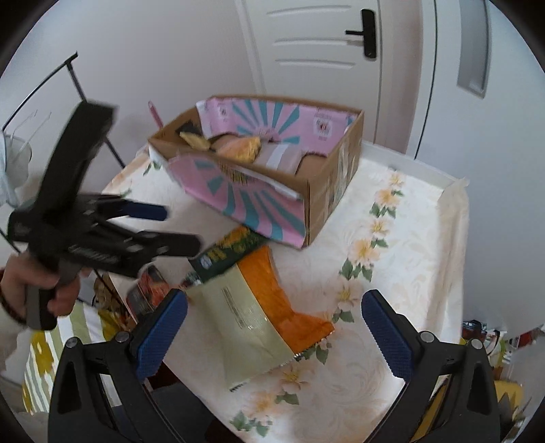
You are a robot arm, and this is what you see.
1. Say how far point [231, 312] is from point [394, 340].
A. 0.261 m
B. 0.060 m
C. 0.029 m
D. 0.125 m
D
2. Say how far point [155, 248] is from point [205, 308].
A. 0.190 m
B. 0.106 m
B
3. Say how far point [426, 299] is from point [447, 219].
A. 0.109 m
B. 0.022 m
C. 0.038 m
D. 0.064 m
A
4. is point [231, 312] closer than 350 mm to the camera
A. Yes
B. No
A
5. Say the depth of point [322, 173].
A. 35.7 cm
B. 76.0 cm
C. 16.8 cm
C
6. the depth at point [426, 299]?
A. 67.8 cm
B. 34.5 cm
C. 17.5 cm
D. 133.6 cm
C
